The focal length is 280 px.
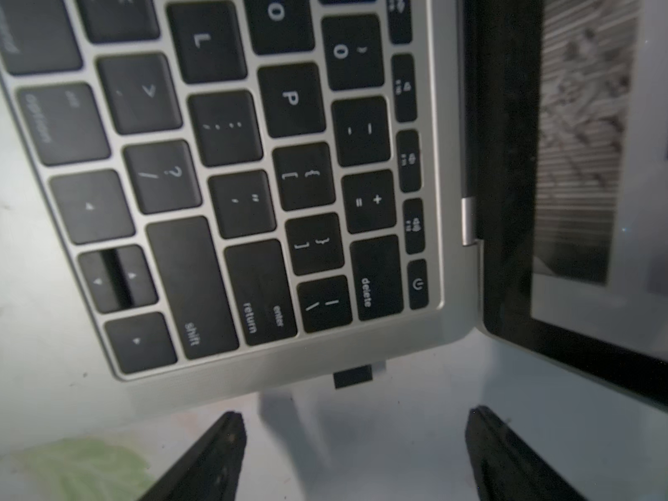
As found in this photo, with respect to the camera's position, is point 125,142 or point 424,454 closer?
point 125,142

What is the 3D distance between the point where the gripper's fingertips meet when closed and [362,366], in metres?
0.020

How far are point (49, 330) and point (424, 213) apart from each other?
11.9 centimetres

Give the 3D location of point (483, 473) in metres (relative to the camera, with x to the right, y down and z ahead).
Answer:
(0.043, 0.060, 0.077)

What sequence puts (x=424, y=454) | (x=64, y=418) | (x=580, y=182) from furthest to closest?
1. (x=424, y=454)
2. (x=64, y=418)
3. (x=580, y=182)

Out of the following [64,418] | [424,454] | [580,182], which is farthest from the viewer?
[424,454]

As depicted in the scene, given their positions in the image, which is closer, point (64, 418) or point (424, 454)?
point (64, 418)

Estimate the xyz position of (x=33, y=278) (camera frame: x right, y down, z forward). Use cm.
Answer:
(-8.2, 0.7, 8.1)

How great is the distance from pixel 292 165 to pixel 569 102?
0.242ft

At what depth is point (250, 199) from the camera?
8.5cm

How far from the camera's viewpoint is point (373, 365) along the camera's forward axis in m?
0.112

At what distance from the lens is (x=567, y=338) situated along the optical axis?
0.077 m

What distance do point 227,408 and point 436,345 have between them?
8.3 centimetres

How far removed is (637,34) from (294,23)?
78mm

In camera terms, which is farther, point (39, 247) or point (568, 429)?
point (568, 429)

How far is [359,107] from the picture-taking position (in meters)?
0.084

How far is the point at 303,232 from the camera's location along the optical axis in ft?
0.294

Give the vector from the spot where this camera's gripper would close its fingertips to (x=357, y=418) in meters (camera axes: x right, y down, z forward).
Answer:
(0.005, 0.012, 0.022)

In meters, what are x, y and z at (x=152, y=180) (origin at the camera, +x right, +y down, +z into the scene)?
(-0.050, -0.018, 0.081)

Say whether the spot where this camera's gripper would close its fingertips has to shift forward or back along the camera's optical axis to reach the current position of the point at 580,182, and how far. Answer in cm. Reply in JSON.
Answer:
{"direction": "back", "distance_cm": 2.4}

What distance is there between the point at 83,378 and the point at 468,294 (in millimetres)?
133

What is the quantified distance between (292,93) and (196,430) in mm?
114

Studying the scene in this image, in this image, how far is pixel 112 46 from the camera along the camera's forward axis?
7.3 centimetres

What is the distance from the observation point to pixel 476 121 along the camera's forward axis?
92mm

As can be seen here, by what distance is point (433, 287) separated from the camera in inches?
4.02

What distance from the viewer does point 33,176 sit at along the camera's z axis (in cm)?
7.6

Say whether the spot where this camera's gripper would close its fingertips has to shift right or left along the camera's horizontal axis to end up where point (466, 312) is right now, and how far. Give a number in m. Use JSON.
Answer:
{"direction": "right", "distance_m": 0.046}
